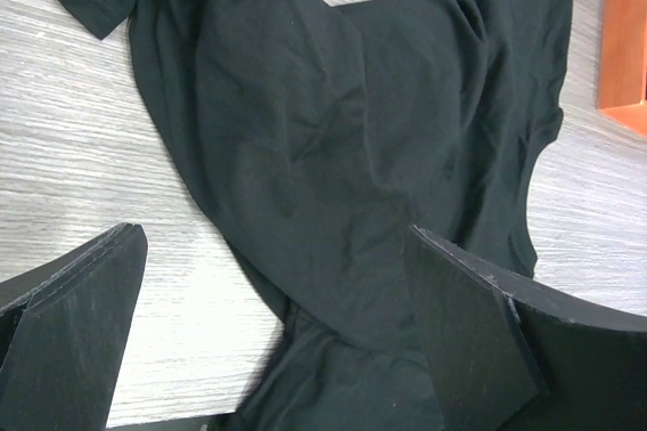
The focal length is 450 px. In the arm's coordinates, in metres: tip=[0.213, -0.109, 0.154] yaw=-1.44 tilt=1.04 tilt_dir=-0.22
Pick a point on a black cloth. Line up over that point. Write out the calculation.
Black cloth: pixel (324, 128)
Spot straight below the gripper: (156, 225)
Gap right in the picture ≈ 0.098 m
Gap up in the picture ≈ 0.063 m
Picture right, in the arm's axes = (cos(yaw), sin(yaw)) = (cos(-1.44), sin(-1.44)) = (0.130, -0.991)
Picture up, in the arm's axes = (-sin(yaw), cos(yaw)) = (0.991, 0.130)
Move = gap right * picture right + gap up * picture up = 0.098 * (0.130, -0.991) + 0.063 * (0.991, 0.130) = (0.075, -0.089) m
New position = tip + move = (0.213, -0.109) + (0.075, -0.089) = (0.288, -0.198) m
Distance to move = sqrt(0.075^2 + (-0.089)^2) = 0.116 m
Already lined up (within 0.02 m)? 0.116 >= 0.02, so no
